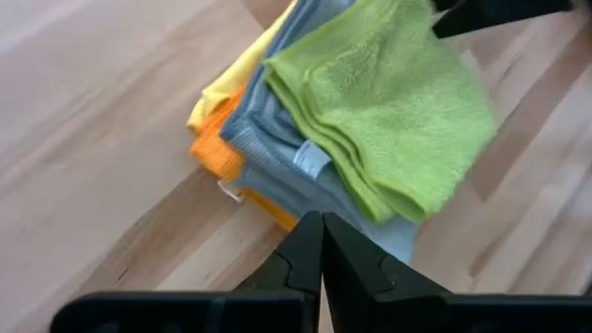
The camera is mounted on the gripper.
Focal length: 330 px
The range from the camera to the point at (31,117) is 0.212 meters.
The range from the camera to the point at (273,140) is 0.196 meters.
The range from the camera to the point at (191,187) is 0.244 meters.
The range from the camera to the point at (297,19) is 0.201 meters.
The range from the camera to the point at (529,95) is 0.373 meters.
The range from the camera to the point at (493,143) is 0.349 meters.
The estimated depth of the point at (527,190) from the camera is 0.364 meters.
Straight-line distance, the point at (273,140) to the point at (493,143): 0.273 meters.
